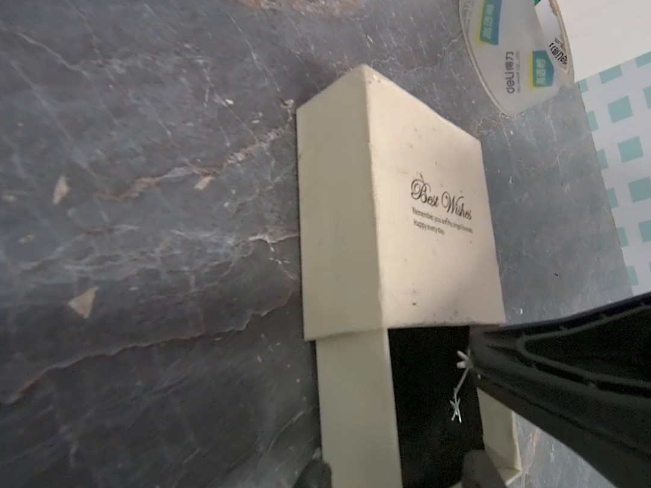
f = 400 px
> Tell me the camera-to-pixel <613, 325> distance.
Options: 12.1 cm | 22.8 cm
12.1 cm
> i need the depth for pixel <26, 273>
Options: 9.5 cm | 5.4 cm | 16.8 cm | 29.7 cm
9.5 cm
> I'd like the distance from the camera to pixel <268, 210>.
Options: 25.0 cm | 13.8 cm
13.8 cm
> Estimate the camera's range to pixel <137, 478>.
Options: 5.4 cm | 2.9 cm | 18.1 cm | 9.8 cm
9.8 cm
